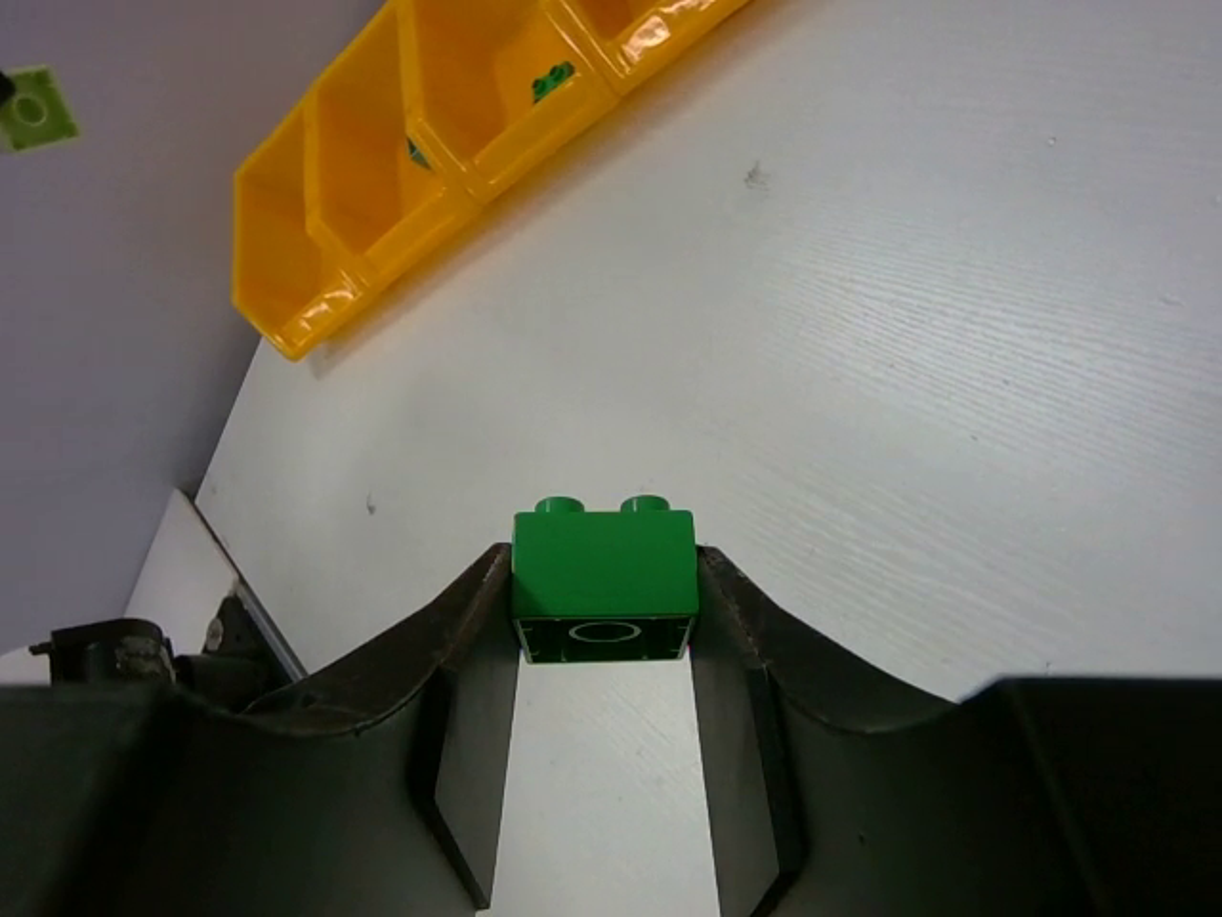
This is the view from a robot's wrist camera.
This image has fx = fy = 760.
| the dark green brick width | 3.1 cm |
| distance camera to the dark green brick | 12.7 cm |
